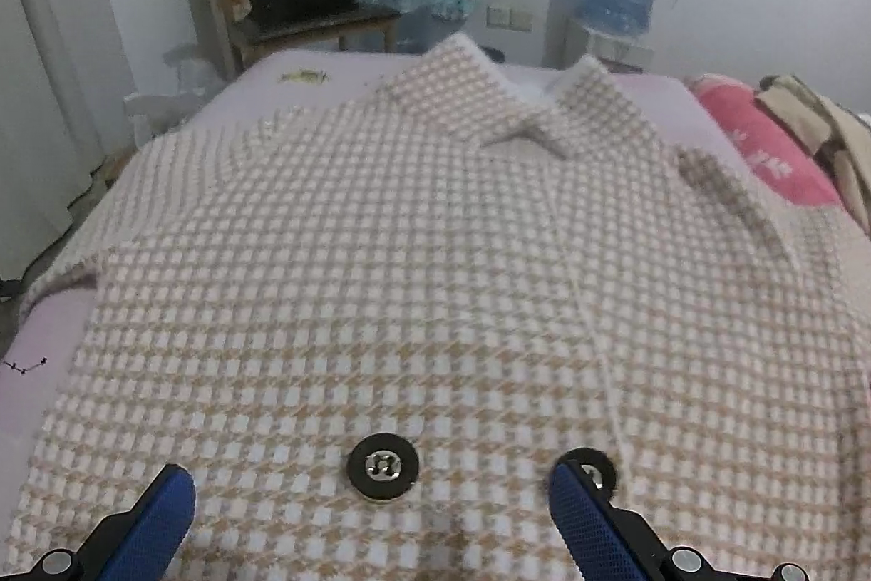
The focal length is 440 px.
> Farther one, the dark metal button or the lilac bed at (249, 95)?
the lilac bed
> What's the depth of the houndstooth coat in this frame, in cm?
21 cm
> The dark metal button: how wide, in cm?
3 cm
